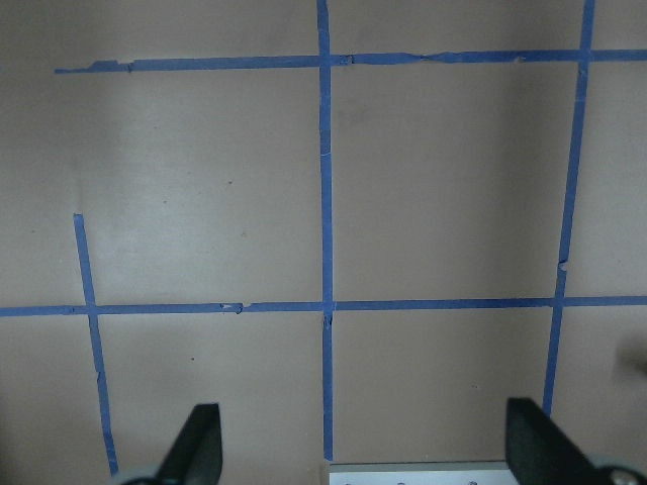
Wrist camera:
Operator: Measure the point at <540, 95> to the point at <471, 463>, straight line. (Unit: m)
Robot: Roughly 0.405 m.
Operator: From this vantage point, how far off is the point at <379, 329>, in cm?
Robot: About 49.8 cm.
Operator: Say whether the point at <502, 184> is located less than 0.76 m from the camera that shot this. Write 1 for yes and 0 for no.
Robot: 1
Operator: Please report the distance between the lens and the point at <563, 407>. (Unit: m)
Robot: I'd estimate 0.520 m.
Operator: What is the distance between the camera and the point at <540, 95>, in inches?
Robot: I'd say 17.3 in.
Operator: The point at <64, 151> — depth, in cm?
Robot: It's roughly 45.4 cm from the lens.
